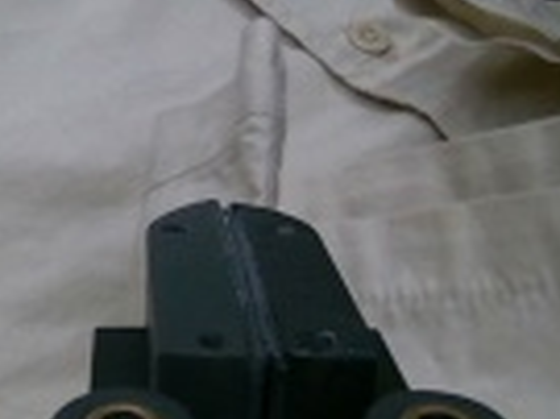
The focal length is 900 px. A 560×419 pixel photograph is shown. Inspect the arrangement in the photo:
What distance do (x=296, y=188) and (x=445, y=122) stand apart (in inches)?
1.58

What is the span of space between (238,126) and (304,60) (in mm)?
30

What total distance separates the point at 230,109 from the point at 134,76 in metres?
0.027

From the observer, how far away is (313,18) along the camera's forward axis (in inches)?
9.15

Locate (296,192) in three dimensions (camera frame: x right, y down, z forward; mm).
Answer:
(3, -4, 199)

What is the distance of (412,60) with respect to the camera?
0.224 metres

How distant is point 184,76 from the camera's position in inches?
8.65

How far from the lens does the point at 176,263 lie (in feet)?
0.323

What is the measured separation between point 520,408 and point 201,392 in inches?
4.09

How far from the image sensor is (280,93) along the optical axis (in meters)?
0.215

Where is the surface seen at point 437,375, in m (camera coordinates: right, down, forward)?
(0.028, 0.031, 0.173)

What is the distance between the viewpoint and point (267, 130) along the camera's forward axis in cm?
20.4

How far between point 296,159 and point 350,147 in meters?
0.013

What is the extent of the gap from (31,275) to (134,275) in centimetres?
2.1

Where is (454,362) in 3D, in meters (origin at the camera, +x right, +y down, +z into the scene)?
(0.032, 0.029, 0.174)

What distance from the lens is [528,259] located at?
18.2 centimetres

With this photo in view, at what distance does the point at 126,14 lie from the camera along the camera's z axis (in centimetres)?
23.2

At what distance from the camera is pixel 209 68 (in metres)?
0.220
